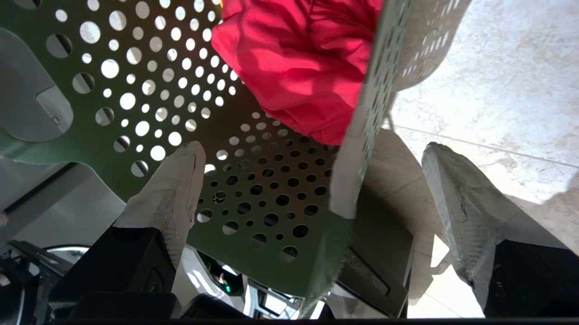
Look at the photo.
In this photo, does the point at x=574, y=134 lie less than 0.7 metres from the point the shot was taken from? Yes.
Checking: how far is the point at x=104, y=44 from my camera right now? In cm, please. 28 centimetres.
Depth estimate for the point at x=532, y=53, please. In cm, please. 33 centimetres.
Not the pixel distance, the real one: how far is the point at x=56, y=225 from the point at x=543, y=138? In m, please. 1.23 metres.
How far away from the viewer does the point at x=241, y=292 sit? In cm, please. 75 centimetres.
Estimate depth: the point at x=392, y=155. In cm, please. 52 centimetres.
